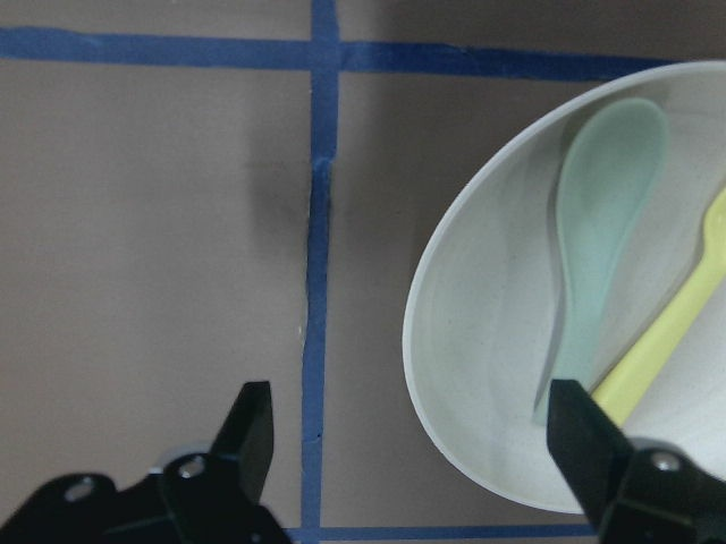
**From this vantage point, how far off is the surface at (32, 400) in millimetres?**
236 millimeters

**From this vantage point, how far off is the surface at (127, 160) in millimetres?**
197 millimeters

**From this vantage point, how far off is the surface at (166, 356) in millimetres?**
232 millimeters

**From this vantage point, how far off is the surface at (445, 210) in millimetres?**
213 millimeters

